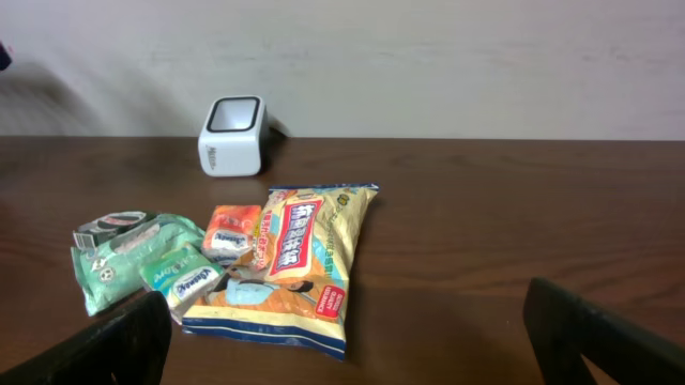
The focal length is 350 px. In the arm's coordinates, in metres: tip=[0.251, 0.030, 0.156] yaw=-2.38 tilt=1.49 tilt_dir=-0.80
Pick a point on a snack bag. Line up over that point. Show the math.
Snack bag: pixel (276, 304)
Going straight down, the gripper lands: below the image
Error right in the image ≈ -0.055 m
Error up in the image ≈ 0.125 m
Image right, in the arm's axes = (cos(yaw), sin(yaw)) = (cos(-2.38), sin(-2.38)) = (-0.724, -0.690)
Image up, in the arm's axes = (-sin(yaw), cos(yaw)) = (0.690, -0.724)
Move = error right · image right + error up · image up = -0.055 · (-0.724, -0.690) + 0.125 · (0.690, -0.724) = (0.126, -0.053) m
New position = tip + move = (0.251, 0.030) + (0.126, -0.053) = (0.377, -0.023) m
Distance to move = √(0.126² + (-0.053)²) = 0.137 m
Lined up already (within 0.02 m)? 0.137 ≥ 0.02, so no
